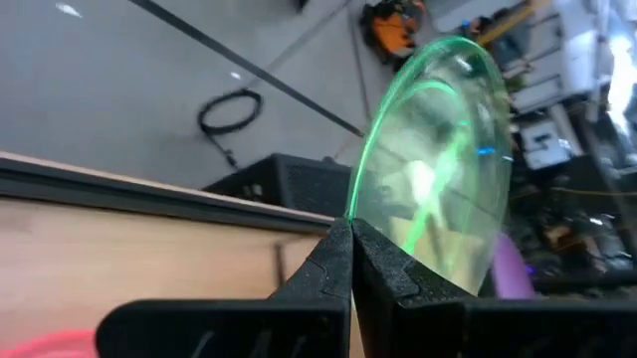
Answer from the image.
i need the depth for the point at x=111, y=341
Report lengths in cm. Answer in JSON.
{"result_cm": 3.6}
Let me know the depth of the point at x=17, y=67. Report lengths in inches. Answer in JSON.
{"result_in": 36.7}
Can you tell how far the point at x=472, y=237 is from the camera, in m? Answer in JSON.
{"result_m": 0.189}
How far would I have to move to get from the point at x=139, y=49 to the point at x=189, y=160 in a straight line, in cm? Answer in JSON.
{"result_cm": 48.2}
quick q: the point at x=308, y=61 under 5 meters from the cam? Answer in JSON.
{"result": true}
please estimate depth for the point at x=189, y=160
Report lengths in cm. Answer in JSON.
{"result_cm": 127.0}
